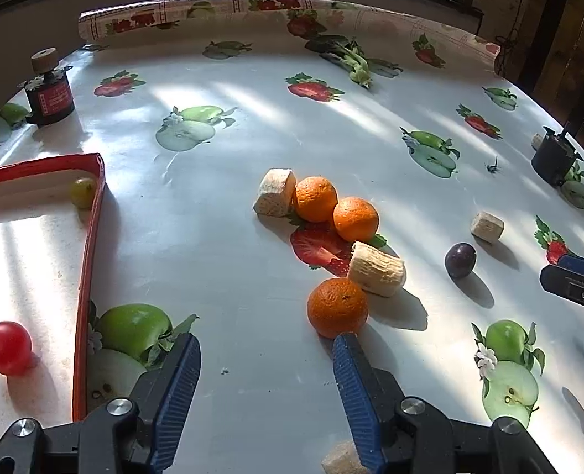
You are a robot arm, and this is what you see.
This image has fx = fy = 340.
- the green grape at (83, 190) distance from viewpoint: 22.7 cm
- the dark jar at (48, 90) depth from viewpoint: 29.9 cm
- the dark plum at (460, 261)-the red-rimmed tray at (89, 244) closer to camera: the red-rimmed tray
- closer to viewer the surface at (203, 3) vs the surface at (395, 392): the surface at (395, 392)
- the surface at (203, 209) or the surface at (366, 436) nearer camera: the surface at (366, 436)
